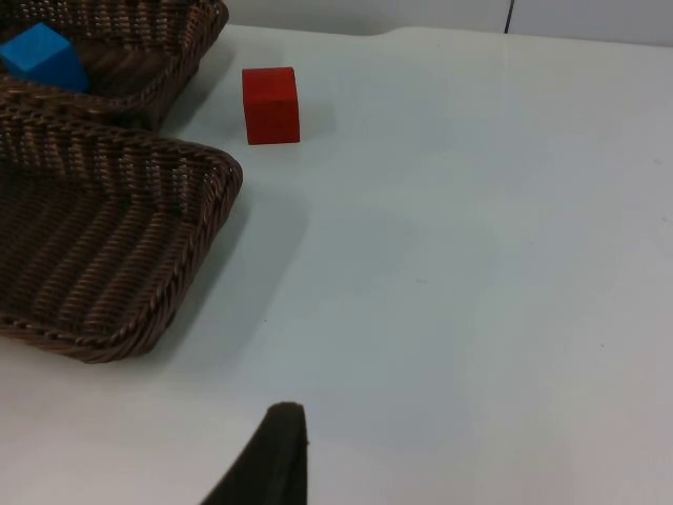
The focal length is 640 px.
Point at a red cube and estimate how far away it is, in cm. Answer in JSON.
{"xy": [269, 88], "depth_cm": 57.0}
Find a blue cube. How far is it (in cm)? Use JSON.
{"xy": [40, 57], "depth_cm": 56.9}
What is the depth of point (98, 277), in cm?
47.7
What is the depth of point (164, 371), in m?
0.44
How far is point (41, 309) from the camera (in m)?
0.46
